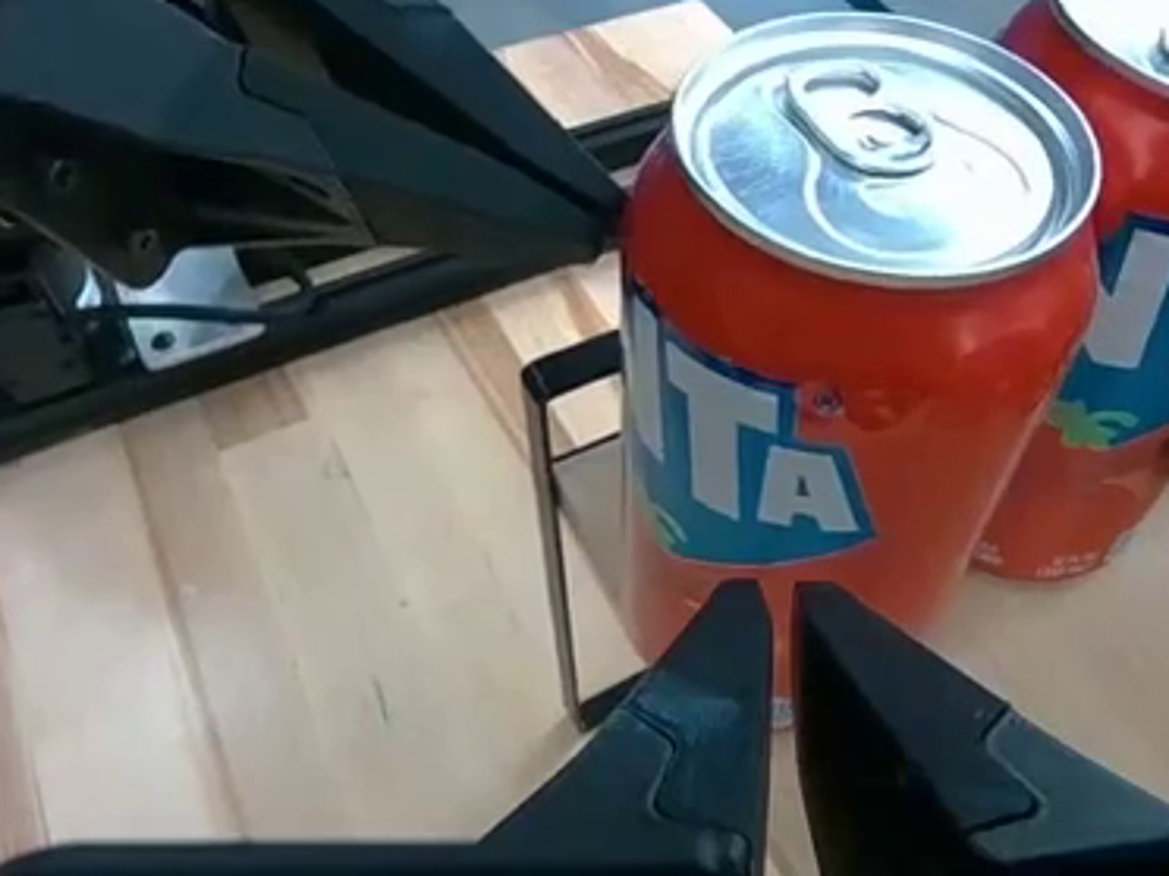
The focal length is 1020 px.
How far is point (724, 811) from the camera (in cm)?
6.1
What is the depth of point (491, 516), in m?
0.408
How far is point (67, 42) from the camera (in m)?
0.119
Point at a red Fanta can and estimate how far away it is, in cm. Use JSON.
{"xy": [856, 221], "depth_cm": 11.9}
